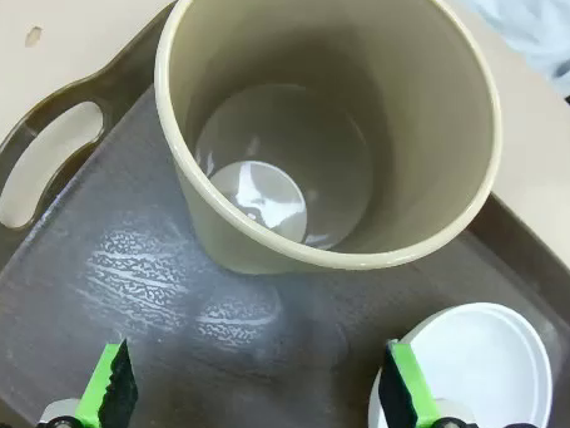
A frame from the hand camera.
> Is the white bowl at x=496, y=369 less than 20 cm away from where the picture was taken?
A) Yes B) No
B) No
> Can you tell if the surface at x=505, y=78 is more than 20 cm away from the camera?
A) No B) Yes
B) Yes
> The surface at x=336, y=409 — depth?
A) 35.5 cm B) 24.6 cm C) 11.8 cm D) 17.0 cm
B) 24.6 cm
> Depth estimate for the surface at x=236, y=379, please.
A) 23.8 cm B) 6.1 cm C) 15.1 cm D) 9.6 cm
A) 23.8 cm
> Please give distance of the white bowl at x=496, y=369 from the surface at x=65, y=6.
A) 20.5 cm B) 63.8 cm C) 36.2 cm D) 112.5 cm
C) 36.2 cm
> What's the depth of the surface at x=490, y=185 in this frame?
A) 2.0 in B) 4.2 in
B) 4.2 in
